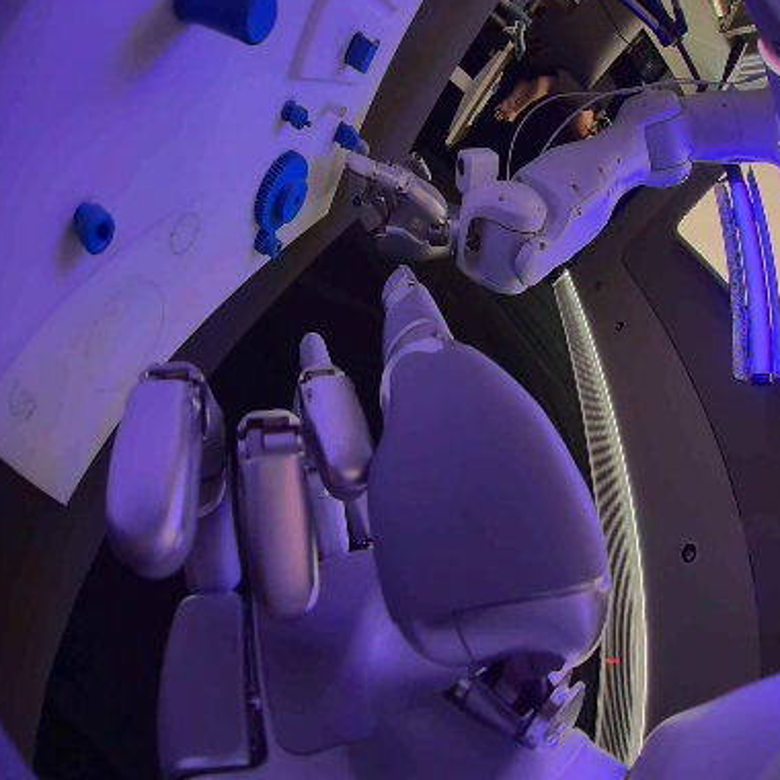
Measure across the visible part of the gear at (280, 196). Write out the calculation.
True size: about 5.8 cm
Opposite edges: (264, 231), (300, 157)
Apparent size = sqrt((300 - 264)^2 + (231 - 157)^2) = 82 px
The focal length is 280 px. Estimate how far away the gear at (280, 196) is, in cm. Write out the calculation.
Distance = focal length * true size / apparent size = 280 * 5.8 / 82 = 19.8 cm
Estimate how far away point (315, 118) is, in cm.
18.9
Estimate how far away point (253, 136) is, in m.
0.140
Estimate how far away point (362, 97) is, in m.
0.233
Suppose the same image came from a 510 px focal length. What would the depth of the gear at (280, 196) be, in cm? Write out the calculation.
Distance = focal length * true size / apparent size = 510 * 5.8 / 82 = 36.1 cm
